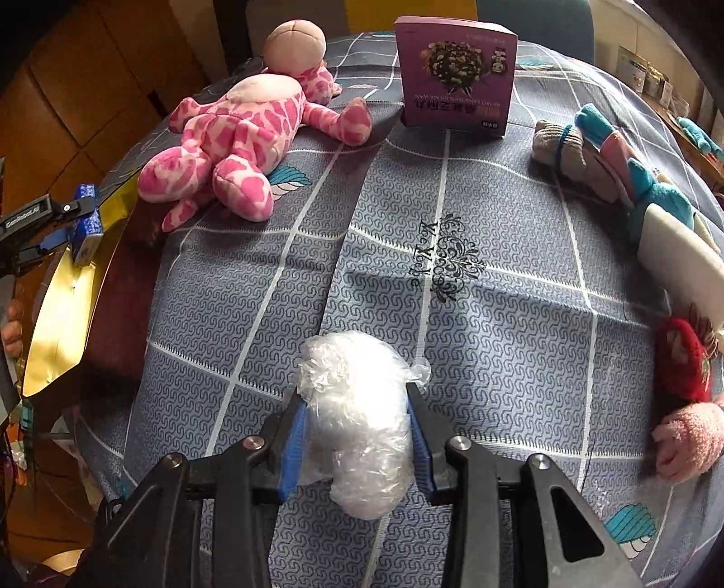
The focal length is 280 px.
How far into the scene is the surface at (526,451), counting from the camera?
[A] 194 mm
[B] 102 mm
B
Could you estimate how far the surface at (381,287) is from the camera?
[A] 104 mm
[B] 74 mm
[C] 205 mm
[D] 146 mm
D
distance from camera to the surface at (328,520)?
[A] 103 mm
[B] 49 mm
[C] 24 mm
A
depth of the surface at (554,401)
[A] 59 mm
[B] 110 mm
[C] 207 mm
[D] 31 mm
B
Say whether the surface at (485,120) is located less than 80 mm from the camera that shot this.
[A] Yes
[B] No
B
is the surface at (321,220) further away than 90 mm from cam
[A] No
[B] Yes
B
